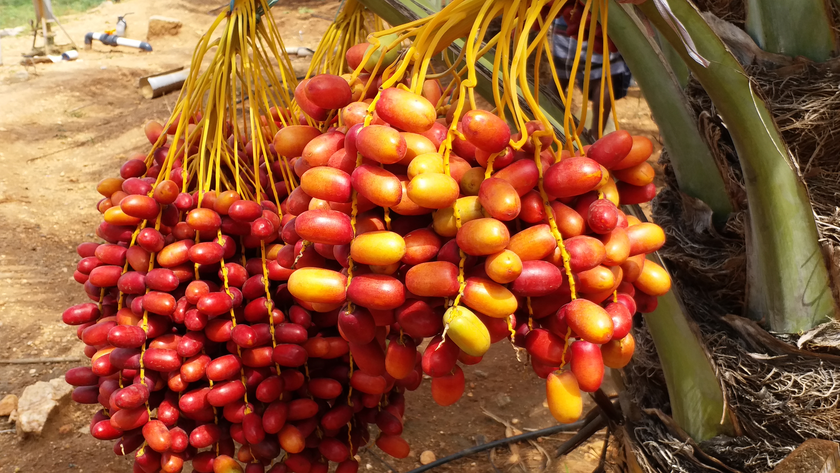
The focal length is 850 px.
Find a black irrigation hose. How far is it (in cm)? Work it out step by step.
Position in the image: (512, 441)
Endpoints: (410, 471), (601, 417)
Span in pixels = √((601 - 410)² + (471 - 417)²) = 198 px
True span ≈ 47.3 cm
Distance from the camera = focal length × true span / span in pixels = 850 × 47.3 / 198 = 203.1 cm
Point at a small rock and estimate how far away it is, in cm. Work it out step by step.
Position in the image: (34, 407)
Endpoints: (22, 434), (45, 382)
Span in pixels = √((45 - 22)² + (434 - 382)²) = 57 px
True span ≈ 13.2 cm
Distance from the camera = focal length × true span / span in pixels = 850 × 13.2 / 57 = 196.8 cm
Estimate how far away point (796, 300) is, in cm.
129.7
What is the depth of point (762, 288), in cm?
132.8
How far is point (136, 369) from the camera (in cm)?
130.8
